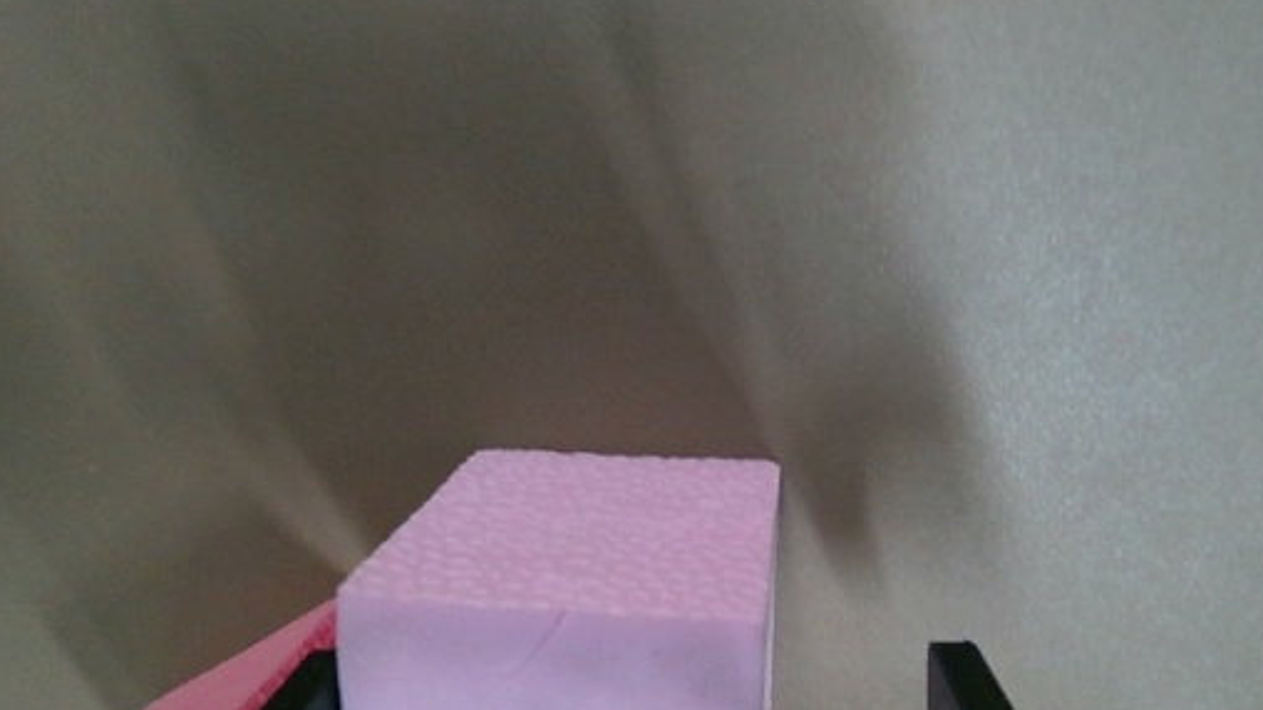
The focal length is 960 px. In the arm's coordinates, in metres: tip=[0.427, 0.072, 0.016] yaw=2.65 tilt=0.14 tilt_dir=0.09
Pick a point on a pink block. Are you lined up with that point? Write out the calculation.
Pink block: at (569, 678)
Going straight down, the gripper lands at: (647, 656)
Offset right in the image ≈ -0.003 m
Offset up in the image ≈ 0.019 m, after correcting for the viewing angle (in raw pixels, the point is below the landing spot)
Image right, in the arm's axes = (cos(yaw), sin(yaw)) = (cos(2.65), sin(2.65)) = (-0.882, 0.472)
Image up, in the arm's axes = (-sin(yaw), cos(yaw)) = (-0.472, -0.882)
Move = offset right × image right + offset up × image up = -0.003 × (-0.882, 0.472) + 0.019 × (-0.472, -0.882) = (-0.006, -0.018) m
Goal = tip + move = (0.427, 0.072) + (-0.006, -0.018) = (0.421, 0.054) m
Length of the move = √((-0.006)² + (-0.018)²) = 0.019 m
Lined up (within 0.02 m)? 0.019 < 0.02, so yes
